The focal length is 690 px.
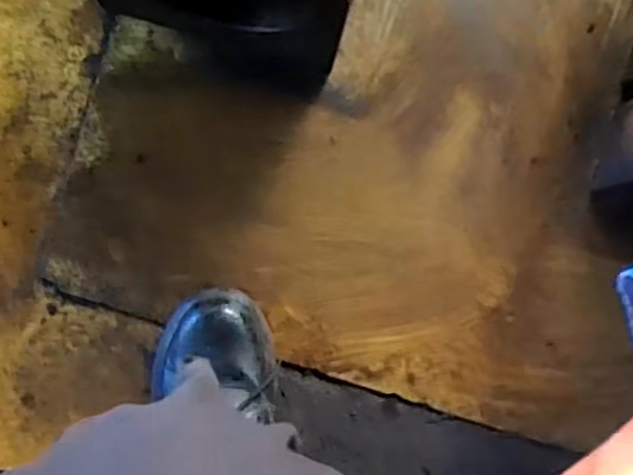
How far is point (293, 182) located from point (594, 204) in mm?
276

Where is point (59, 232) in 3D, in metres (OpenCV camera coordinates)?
(-0.245, -0.005, 0.639)

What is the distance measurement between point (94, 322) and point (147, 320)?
0.180ft

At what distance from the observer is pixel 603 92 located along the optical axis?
2.232 feet

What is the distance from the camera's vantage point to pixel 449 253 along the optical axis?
2.162ft

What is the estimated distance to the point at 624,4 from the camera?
27.13 inches

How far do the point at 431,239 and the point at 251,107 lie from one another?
0.686ft

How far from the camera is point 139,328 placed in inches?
25.21

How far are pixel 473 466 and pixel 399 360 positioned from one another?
11.8 centimetres

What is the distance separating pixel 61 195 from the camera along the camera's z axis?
639 millimetres

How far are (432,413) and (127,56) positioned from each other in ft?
1.450

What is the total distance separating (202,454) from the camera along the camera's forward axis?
18.9 centimetres

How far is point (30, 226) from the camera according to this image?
640mm

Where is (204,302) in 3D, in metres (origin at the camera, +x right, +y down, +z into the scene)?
(-0.100, 0.058, 0.606)

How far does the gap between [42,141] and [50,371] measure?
0.725 feet

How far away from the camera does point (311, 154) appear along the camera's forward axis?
659 millimetres

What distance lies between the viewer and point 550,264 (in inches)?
26.17

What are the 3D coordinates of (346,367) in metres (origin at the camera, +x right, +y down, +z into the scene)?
(0.027, 0.123, 0.650)
